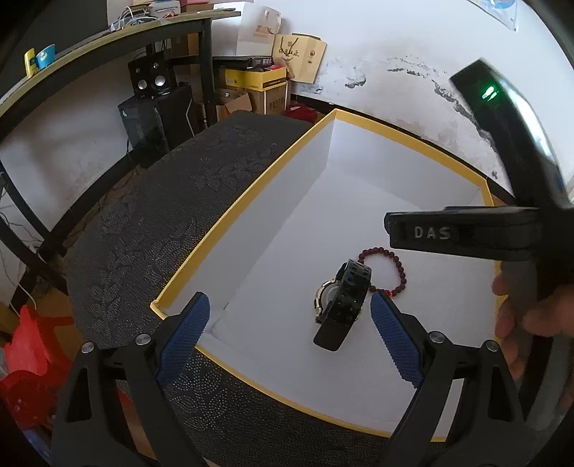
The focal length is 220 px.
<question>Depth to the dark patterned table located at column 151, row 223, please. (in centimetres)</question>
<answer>26.9 cm</answer>
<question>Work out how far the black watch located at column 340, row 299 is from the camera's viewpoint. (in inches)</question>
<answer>6.3 in</answer>
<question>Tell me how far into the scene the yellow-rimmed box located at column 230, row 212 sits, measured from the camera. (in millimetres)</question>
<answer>150 mm</answer>
